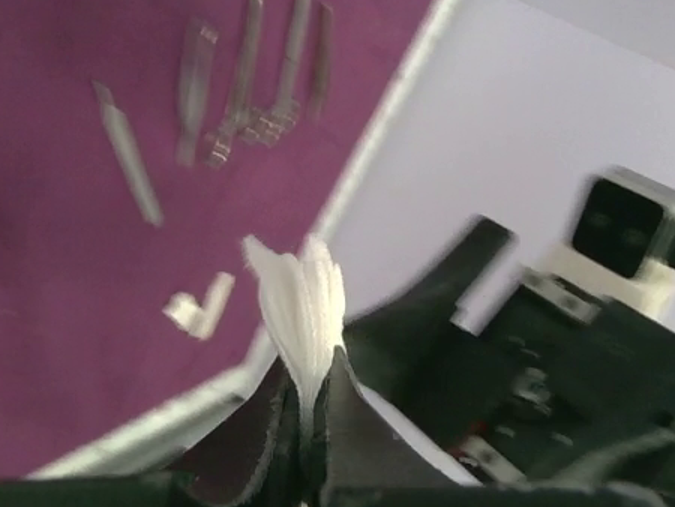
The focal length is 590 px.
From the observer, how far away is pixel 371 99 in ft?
2.271

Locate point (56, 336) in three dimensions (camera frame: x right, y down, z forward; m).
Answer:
(-0.163, 0.048, 0.341)

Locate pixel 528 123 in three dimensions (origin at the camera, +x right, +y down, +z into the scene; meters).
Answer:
(0.284, -0.193, 0.859)

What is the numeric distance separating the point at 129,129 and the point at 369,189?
611mm

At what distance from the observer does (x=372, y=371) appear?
0.801 ft

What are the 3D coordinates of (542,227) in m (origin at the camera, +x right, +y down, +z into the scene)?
(0.300, -0.039, 0.850)

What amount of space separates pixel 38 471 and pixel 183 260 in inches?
6.95

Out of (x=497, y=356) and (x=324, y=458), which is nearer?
(x=324, y=458)

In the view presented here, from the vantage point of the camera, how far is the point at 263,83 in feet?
1.375

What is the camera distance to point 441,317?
0.264 m

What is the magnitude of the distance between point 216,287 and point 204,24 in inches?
10.87

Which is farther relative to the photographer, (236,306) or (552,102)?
(552,102)

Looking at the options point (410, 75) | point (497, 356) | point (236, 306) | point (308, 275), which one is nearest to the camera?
point (308, 275)

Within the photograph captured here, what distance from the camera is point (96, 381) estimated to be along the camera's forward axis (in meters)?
0.415

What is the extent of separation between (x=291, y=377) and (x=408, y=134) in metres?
0.810

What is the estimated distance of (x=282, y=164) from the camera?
538 mm

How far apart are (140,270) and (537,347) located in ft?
0.849

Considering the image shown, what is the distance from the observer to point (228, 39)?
0.348 meters

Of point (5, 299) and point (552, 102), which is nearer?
point (5, 299)

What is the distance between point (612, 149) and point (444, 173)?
0.798ft

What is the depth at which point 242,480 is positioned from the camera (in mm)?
70

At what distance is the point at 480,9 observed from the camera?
88.1 cm

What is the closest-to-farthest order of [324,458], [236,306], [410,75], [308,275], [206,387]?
1. [324,458]
2. [308,275]
3. [236,306]
4. [206,387]
5. [410,75]
